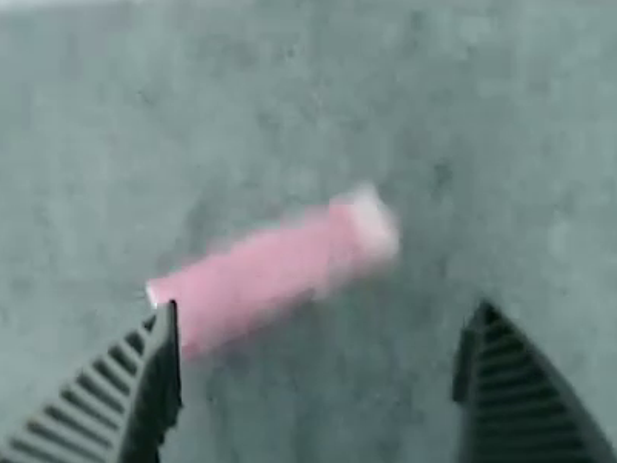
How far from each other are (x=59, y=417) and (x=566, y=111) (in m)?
0.176

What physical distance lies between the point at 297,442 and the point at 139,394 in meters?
0.082

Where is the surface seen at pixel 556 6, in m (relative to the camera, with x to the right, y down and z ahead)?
(0.079, -0.072, 0.232)

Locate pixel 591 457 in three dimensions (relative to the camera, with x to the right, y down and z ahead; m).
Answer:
(0.036, 0.029, 0.092)

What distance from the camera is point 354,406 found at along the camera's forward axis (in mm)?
181

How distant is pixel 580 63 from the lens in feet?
0.734

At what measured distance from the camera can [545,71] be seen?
223 millimetres

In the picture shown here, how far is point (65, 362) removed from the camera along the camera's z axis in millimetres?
189

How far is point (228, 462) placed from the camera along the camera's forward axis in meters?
0.175

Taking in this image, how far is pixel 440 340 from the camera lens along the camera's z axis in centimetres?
18.8

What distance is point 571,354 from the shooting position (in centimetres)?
18.6

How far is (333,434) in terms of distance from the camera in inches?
6.99

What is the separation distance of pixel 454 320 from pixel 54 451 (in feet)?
0.406

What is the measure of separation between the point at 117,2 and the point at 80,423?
0.187 metres

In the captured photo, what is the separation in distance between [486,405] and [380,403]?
8.1 cm

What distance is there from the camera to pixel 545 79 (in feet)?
0.729

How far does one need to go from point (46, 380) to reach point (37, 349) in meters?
0.010

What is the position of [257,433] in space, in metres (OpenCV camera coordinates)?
(-0.013, 0.052, 0.178)
